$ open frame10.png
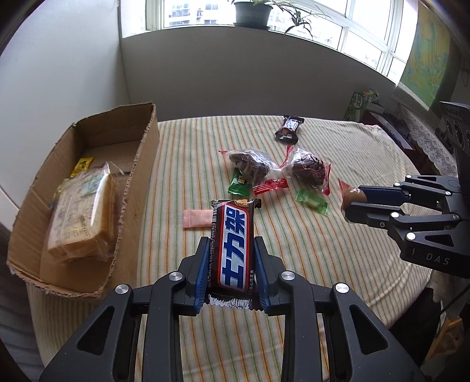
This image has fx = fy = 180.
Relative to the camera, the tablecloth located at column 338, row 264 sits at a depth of 0.162 m.
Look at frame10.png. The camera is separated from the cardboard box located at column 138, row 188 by 0.160 m.
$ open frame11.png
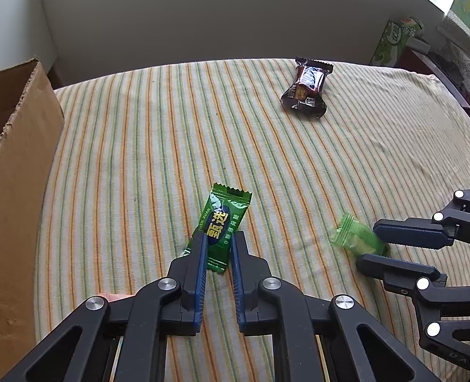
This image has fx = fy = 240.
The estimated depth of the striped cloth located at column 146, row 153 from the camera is 0.153 m.
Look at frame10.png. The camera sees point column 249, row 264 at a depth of 0.100 m.
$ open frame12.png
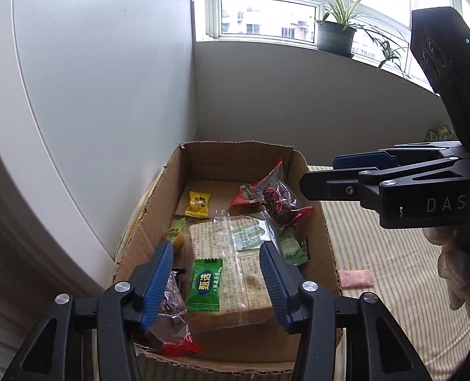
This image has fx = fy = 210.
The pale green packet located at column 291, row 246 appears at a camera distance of 0.210 m.
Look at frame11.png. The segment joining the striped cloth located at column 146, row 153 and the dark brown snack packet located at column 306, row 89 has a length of 0.144 m.
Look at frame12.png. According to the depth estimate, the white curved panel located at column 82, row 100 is 0.133 m from the camera.
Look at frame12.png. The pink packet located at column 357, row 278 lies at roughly 0.201 m from the camera.
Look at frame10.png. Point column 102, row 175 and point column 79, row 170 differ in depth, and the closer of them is point column 102, row 175.
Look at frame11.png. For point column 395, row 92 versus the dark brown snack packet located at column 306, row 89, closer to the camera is the dark brown snack packet located at column 306, row 89.
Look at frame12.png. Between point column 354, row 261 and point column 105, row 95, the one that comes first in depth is point column 105, row 95.
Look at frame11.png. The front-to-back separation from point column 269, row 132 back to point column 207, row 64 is 0.036 m.
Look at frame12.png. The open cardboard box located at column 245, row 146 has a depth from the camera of 0.289 m.
